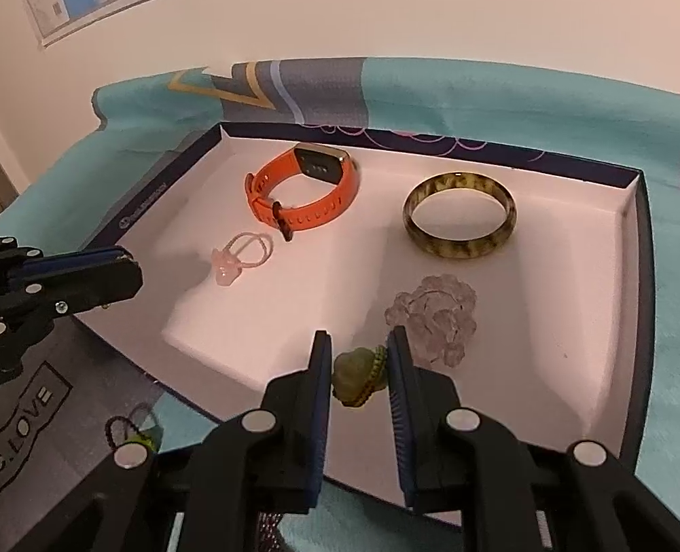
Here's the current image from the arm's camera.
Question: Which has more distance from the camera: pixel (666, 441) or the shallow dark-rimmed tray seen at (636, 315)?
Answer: Between the shallow dark-rimmed tray seen at (636, 315) and pixel (666, 441), the more distant from the lens is the shallow dark-rimmed tray seen at (636, 315).

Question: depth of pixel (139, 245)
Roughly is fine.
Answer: Pixel (139, 245) sits 26 cm from the camera.

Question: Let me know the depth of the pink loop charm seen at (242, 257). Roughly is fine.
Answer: The distance between the lens and the pink loop charm seen at (242, 257) is 24 cm.

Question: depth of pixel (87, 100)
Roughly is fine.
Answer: Measured from the camera, pixel (87, 100) is 56 cm away.

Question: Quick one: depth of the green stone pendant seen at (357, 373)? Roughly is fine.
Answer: The distance between the lens and the green stone pendant seen at (357, 373) is 13 cm.

